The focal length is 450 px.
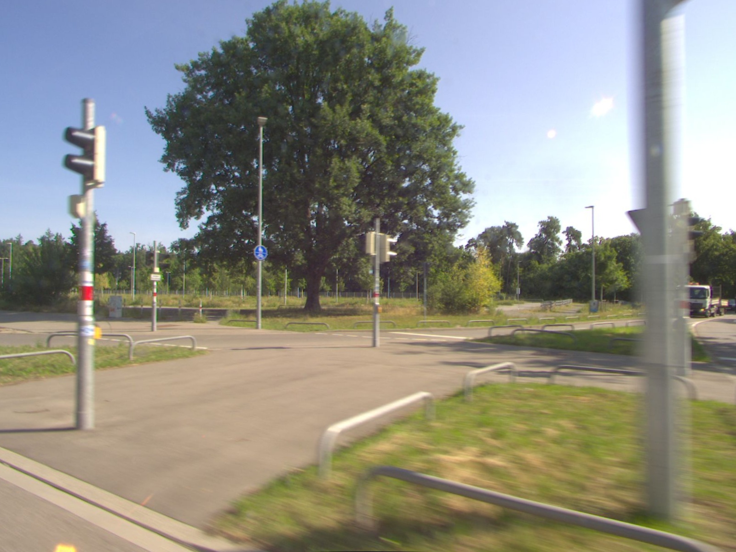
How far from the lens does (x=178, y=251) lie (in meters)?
33.6

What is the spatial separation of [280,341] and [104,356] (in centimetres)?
567

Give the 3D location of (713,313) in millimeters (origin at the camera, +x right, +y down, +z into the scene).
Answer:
(29126, 3087, 38020)

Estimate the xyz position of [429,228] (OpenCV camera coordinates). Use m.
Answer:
(4.12, -3.04, 30.09)

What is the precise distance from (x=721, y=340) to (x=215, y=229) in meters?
29.7

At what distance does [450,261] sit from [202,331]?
70.0 ft

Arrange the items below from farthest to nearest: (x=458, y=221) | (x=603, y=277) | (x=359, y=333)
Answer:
(x=603, y=277)
(x=458, y=221)
(x=359, y=333)

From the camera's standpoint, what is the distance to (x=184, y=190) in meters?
31.6

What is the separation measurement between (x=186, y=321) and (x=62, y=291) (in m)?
15.6

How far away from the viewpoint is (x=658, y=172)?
2.80m

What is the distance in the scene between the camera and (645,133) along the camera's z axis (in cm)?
284

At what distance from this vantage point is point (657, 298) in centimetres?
279

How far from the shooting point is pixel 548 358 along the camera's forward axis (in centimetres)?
1119

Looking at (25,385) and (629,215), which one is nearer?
(25,385)

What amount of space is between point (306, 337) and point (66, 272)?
23.3 metres

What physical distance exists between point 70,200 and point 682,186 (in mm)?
5538

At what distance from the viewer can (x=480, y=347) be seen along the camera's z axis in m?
13.1

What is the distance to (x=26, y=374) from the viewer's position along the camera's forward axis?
25.7 feet

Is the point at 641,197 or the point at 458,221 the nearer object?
the point at 641,197

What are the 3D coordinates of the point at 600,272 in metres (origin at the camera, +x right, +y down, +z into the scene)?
(22.11, -0.35, 43.02)

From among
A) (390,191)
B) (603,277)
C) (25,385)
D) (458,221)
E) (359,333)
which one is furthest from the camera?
(603,277)

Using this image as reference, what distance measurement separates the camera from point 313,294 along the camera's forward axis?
33.6 meters

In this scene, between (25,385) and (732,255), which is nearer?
(25,385)
